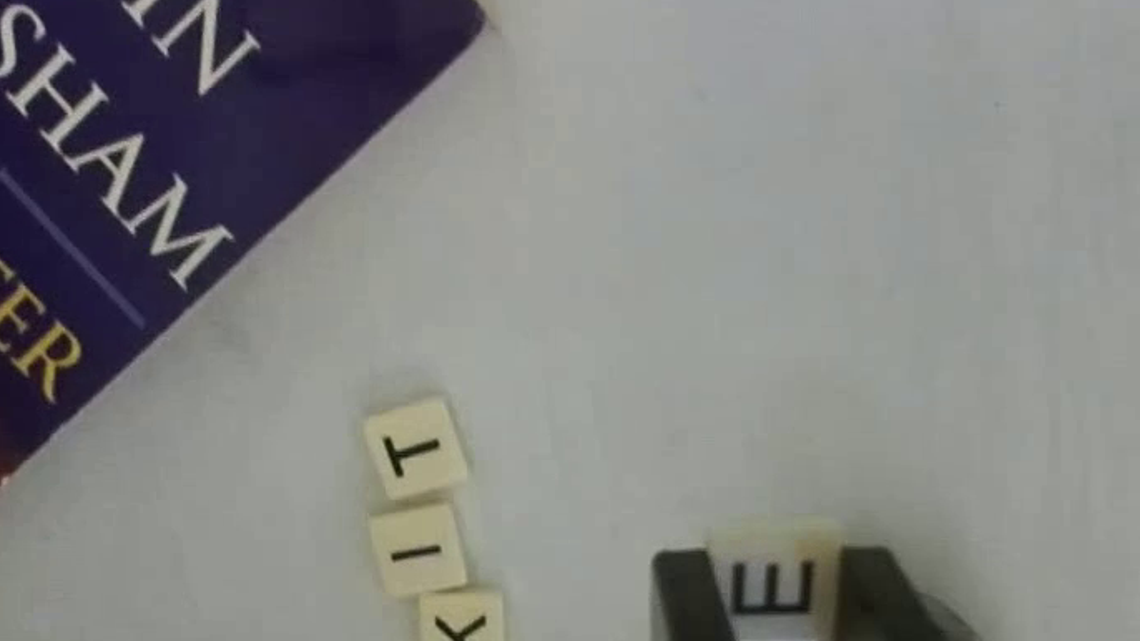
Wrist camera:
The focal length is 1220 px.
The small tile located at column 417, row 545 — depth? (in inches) 10.3 in.
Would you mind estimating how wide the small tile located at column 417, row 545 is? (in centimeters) 1.8 cm.
